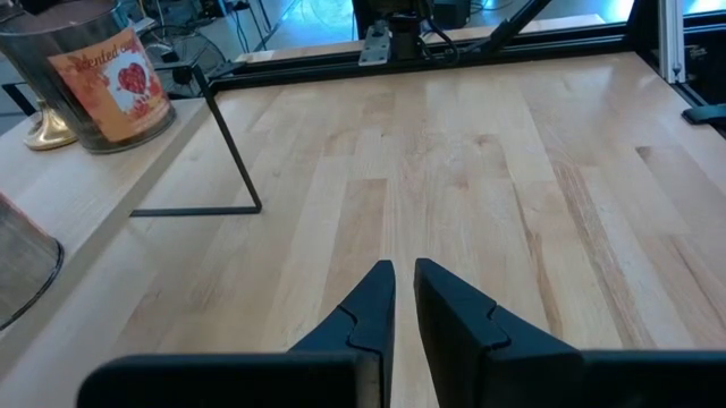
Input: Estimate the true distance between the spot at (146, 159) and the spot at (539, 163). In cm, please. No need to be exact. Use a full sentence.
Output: The spot at (146, 159) and the spot at (539, 163) are 39 centimeters apart.
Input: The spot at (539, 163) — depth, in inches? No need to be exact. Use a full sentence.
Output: The range from the camera to the spot at (539, 163) is 16 inches.
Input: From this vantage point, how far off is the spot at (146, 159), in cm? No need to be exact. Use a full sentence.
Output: The spot at (146, 159) is at a depth of 27 centimeters.
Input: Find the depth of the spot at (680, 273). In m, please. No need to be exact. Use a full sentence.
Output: From the lens, the spot at (680, 273) is about 0.30 meters away.
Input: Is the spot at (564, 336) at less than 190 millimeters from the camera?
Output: No
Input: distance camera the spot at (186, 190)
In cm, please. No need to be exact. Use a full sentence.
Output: The camera is separated from the spot at (186, 190) by 48 centimeters.
